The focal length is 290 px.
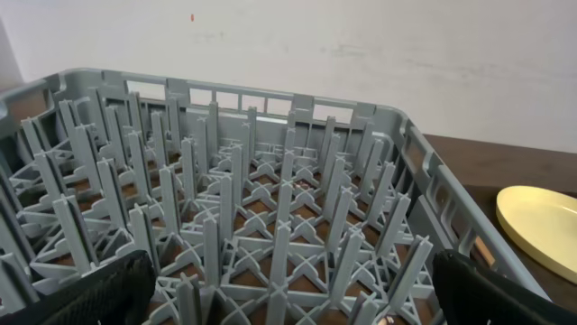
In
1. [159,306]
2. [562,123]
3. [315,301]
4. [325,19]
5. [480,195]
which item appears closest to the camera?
[159,306]

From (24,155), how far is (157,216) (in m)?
0.199

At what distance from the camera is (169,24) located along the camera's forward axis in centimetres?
53.0

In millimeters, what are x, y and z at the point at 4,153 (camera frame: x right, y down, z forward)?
(-318, -10, 322)

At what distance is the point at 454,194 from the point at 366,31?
375 millimetres

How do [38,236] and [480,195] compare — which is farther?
[480,195]

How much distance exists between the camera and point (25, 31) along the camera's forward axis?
545mm

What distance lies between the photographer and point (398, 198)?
263 mm

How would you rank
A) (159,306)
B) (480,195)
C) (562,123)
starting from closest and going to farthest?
1. (159,306)
2. (480,195)
3. (562,123)

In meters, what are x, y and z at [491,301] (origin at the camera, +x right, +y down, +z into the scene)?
(0.045, 0.031, 0.065)

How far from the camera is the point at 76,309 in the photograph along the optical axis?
0.065 m

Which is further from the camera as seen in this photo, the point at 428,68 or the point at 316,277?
the point at 428,68

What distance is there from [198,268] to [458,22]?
578 mm

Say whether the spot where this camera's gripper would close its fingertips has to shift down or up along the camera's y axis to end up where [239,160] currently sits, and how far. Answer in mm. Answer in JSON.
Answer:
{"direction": "up", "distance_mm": 37}

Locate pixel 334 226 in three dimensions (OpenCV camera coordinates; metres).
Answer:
(0.042, 0.060, 0.277)

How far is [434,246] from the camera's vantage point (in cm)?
28.8

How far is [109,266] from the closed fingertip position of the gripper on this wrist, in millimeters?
51

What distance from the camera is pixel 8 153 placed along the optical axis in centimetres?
33.0

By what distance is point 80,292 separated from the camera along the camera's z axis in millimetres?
67

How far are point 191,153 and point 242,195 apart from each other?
8.9cm

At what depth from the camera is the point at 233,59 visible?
1.829 feet

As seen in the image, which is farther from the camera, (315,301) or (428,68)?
(428,68)

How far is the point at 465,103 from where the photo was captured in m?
0.594

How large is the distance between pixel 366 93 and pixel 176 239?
17.89 inches

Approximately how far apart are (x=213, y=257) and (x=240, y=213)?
10.9 centimetres

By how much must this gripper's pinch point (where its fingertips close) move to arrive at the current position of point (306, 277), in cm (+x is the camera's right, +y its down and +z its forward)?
(1.6, 7.3, 17.8)

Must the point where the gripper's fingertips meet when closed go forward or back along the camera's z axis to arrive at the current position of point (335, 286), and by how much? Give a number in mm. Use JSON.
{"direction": "forward", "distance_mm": 146}
